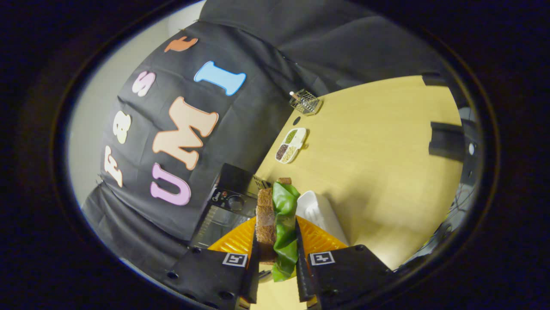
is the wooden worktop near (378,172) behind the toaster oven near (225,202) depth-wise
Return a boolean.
false
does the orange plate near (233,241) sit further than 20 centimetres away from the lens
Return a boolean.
false
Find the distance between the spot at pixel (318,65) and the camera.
about 64.8 centimetres
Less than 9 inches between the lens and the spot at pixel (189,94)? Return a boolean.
false
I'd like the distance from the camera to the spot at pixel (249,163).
about 75.9 centimetres
